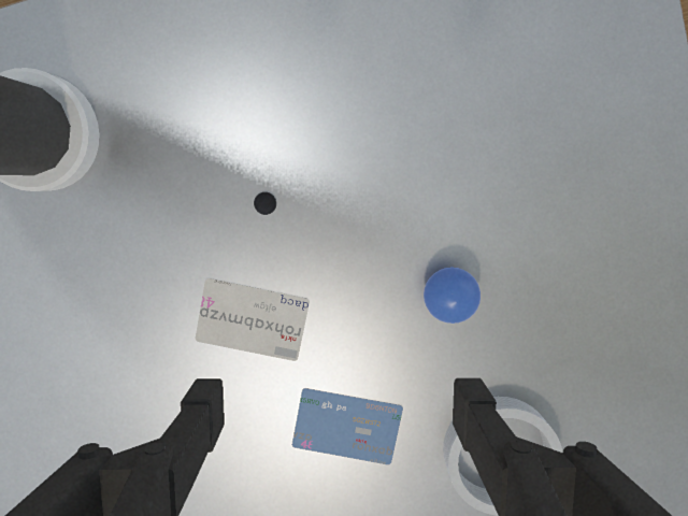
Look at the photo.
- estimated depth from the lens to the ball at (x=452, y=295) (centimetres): 38.0
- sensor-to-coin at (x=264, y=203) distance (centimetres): 41.2
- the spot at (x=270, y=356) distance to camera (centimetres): 43.1
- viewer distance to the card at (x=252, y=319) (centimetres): 42.6
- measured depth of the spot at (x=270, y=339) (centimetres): 42.8
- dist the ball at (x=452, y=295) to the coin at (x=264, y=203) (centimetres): 16.0
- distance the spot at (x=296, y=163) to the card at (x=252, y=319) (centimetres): 13.0
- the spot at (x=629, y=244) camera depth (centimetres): 41.6
